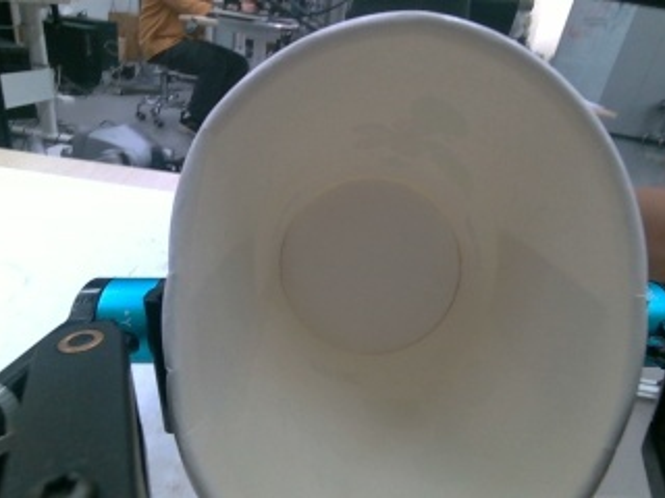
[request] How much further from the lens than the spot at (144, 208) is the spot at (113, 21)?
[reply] 313.5 centimetres
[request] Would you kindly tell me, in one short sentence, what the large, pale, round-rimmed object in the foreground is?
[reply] It is a cup, seen looking into its open end.
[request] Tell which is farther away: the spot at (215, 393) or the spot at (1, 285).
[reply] the spot at (1, 285)
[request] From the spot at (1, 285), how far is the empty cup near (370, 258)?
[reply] 33.5 centimetres
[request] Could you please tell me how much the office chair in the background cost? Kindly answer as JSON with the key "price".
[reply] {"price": "cannot be told from the photo"}
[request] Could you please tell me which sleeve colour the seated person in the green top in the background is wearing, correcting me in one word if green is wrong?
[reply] Orange
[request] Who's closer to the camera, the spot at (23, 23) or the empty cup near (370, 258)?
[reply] the empty cup near (370, 258)
